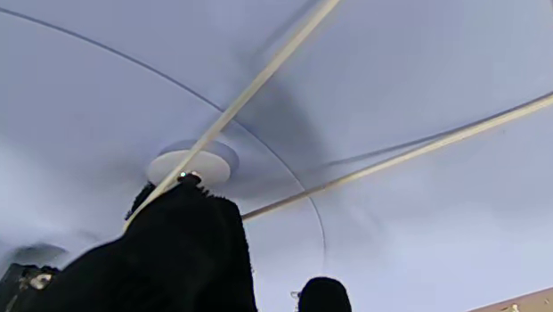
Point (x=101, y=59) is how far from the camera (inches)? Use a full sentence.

The depth of point (x=101, y=59) is 4.2 in.

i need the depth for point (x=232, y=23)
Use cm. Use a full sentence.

From the viewpoint of this photo, point (x=232, y=23) is 10.3 cm away.

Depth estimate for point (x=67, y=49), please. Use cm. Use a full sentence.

Relative to the camera, point (x=67, y=49) sits at a depth of 10.3 cm.

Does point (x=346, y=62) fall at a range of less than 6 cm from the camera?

No

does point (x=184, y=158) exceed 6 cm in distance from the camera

Yes

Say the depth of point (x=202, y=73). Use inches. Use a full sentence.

In camera coordinates, point (x=202, y=73) has a depth of 4.4 in.

